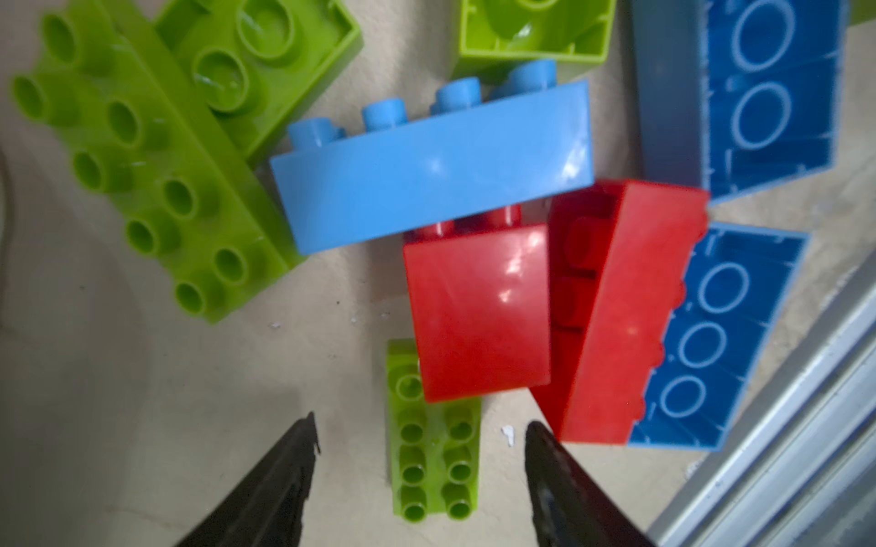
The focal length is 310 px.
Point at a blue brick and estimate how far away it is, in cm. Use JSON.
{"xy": [472, 160], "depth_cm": 6.1}
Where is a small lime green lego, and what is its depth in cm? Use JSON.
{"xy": [509, 33], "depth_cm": 7.5}
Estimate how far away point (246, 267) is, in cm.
6.6
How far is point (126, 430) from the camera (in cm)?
11.1
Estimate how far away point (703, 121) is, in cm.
6.8
